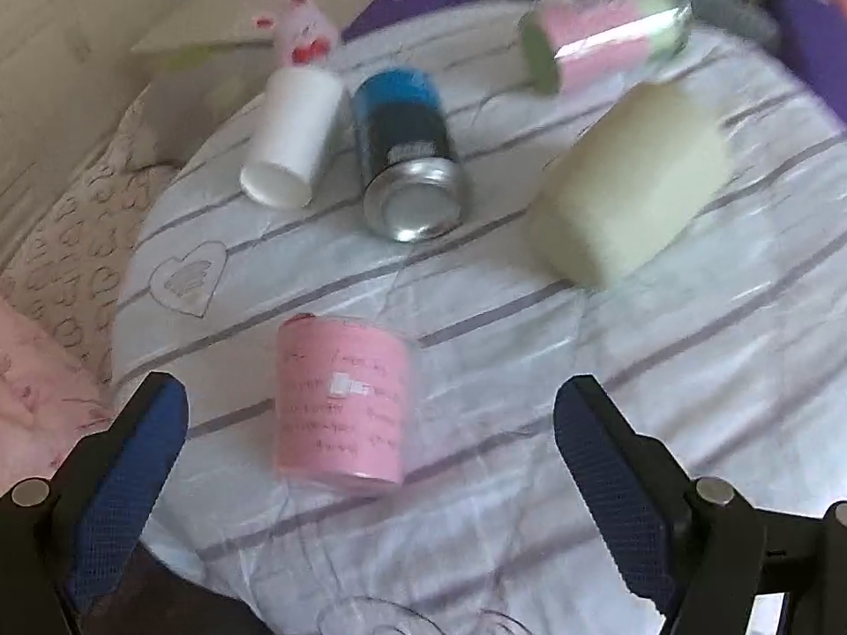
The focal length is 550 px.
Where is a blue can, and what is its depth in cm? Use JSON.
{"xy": [414, 182], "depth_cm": 29.6}
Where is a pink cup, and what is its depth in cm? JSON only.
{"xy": [345, 373], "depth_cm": 21.4}
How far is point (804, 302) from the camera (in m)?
0.217
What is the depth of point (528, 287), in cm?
28.5
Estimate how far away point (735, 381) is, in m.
0.206
